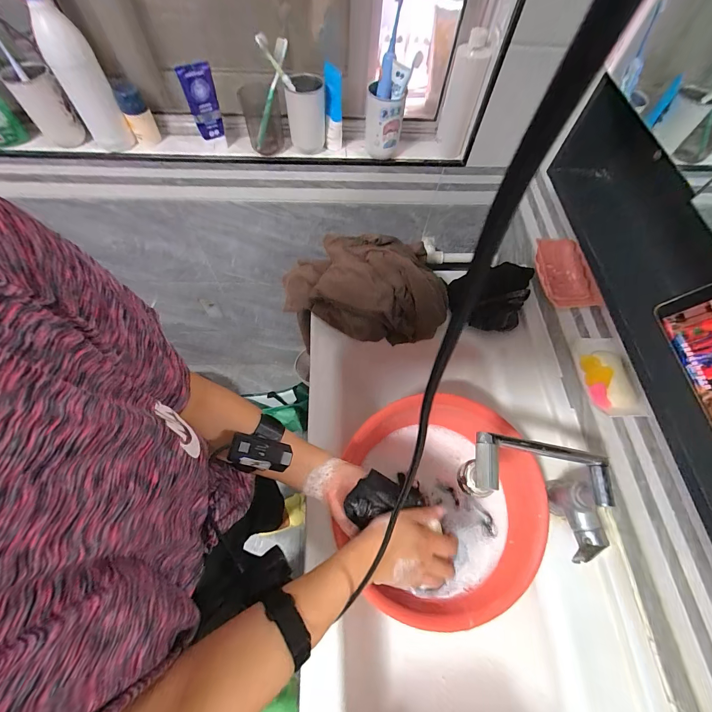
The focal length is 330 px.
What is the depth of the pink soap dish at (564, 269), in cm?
61.1
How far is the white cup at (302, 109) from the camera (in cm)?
72.3
